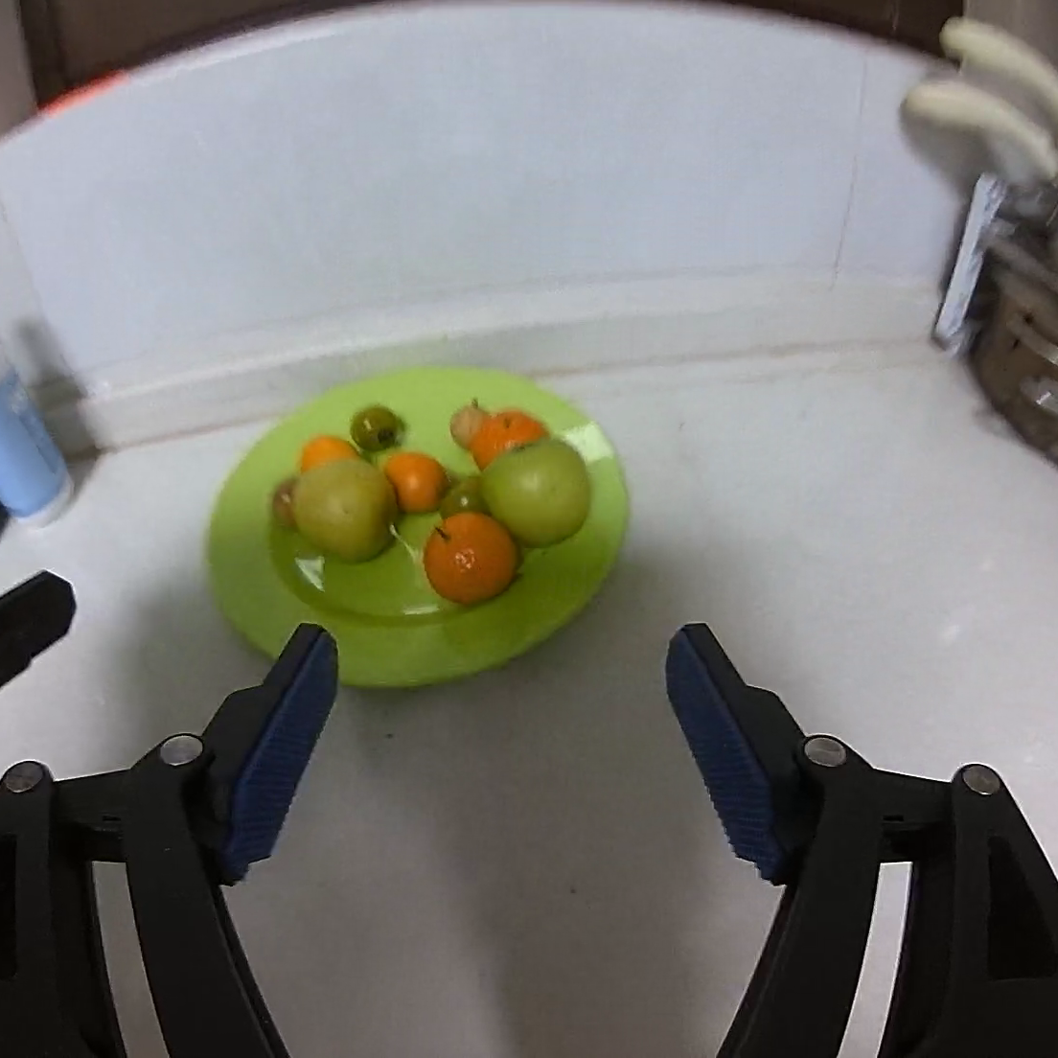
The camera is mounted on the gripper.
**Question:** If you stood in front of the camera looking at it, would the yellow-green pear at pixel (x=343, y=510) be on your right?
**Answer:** yes

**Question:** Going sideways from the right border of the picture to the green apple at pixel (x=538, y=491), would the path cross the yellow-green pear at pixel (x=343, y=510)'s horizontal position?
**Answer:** no

